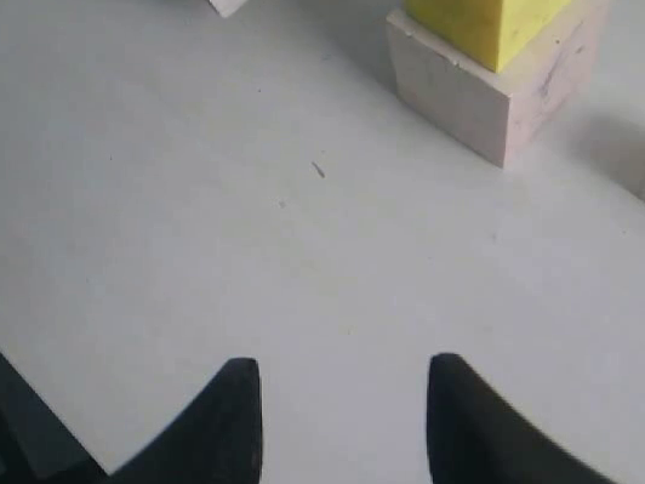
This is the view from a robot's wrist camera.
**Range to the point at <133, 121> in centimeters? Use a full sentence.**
The estimated depth of the point at <133, 121> from the camera is 43.1 cm.

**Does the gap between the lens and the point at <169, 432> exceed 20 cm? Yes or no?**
no

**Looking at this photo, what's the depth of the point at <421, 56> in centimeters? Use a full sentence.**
The camera depth at the point at <421, 56> is 31.1 cm.

